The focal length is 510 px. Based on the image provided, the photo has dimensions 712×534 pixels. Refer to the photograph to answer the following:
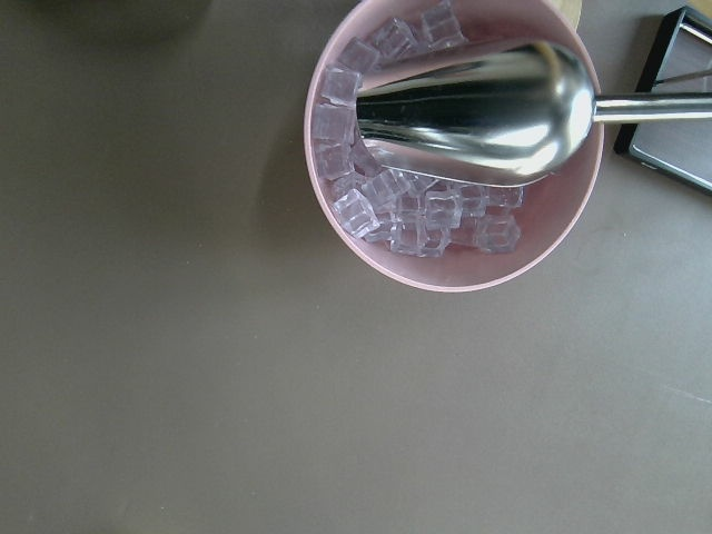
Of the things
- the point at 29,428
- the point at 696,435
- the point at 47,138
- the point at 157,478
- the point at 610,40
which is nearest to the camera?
the point at 47,138

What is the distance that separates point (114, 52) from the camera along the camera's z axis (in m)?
0.35

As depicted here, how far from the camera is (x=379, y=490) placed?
1.485 ft

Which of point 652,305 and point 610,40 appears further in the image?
point 652,305

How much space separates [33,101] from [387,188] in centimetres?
24.7

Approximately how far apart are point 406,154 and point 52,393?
1.013 ft

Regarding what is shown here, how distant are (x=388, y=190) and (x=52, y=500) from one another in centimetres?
34.4

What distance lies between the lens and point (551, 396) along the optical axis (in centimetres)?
48.0

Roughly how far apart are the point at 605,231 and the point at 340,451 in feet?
1.01

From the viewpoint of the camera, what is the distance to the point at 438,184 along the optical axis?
1.176 feet

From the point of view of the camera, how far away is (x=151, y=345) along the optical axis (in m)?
0.39

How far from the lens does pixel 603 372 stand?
490 mm

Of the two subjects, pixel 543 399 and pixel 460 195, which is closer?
pixel 460 195

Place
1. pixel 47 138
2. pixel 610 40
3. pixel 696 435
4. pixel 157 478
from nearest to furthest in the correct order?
pixel 47 138 → pixel 157 478 → pixel 610 40 → pixel 696 435

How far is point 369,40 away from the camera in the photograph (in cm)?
34.3

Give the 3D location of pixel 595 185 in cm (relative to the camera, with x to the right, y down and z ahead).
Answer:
(21.3, -7.2, 45.9)

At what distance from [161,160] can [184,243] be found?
61 millimetres

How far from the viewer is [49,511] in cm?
39.0

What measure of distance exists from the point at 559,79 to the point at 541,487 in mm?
378

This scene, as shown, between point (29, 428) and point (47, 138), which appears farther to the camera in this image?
point (29, 428)

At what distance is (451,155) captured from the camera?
33.1cm

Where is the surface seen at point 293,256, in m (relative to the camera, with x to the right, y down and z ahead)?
(-0.051, -0.007, 0.405)

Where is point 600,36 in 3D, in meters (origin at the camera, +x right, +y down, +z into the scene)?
(0.207, -0.196, 0.438)
